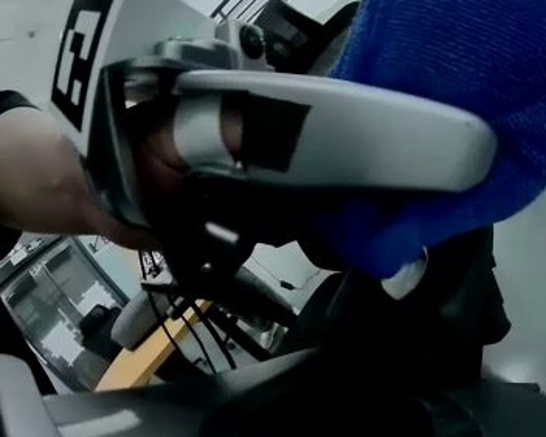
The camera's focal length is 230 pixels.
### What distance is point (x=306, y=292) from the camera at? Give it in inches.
72.4 inches

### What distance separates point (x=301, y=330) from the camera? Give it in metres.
0.578 metres

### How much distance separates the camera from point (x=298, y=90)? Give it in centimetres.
6.3 centimetres

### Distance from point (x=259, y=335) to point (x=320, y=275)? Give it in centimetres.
69.4 centimetres

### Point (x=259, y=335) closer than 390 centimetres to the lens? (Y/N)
Y

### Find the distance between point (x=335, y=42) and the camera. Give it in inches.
15.4 inches

